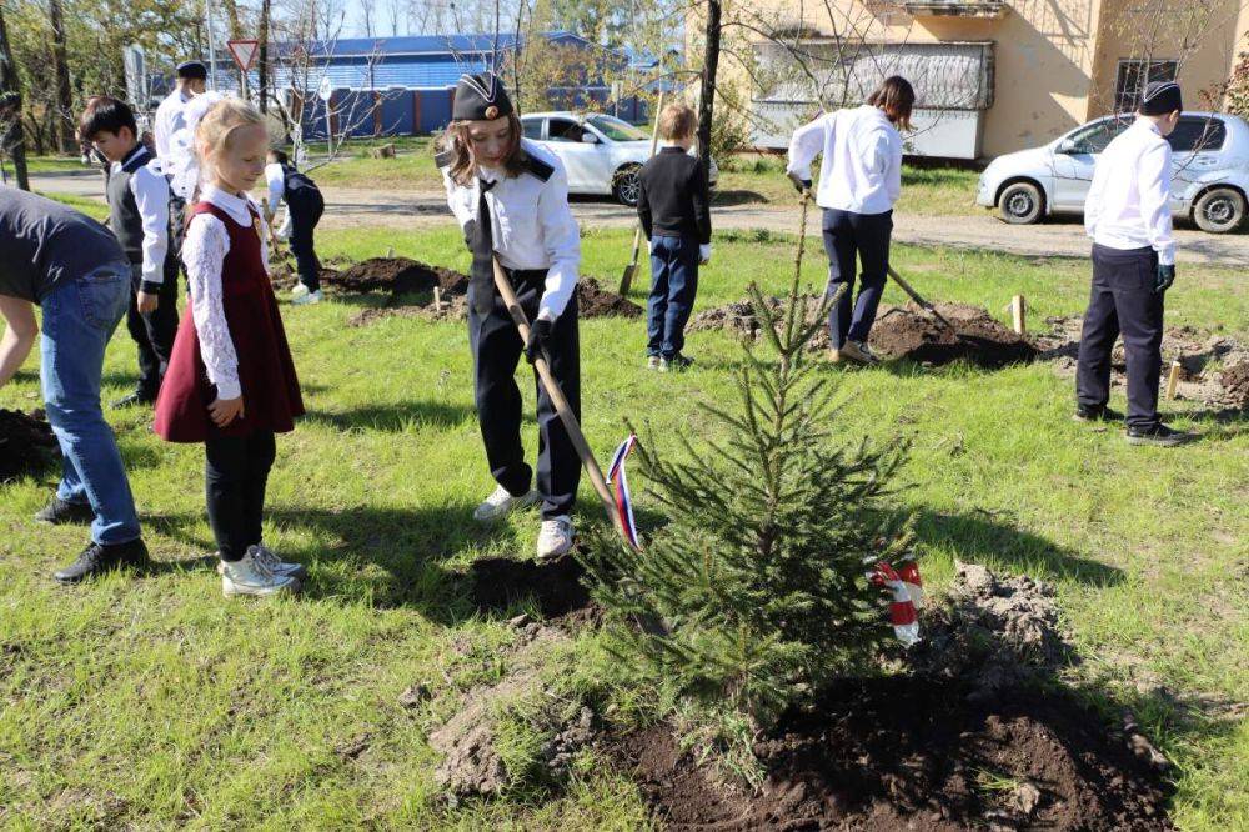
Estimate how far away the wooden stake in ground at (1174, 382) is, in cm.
629.1
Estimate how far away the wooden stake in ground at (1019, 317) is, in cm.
794.5
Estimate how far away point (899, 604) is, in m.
2.76
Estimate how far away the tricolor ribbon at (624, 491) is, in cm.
304.1
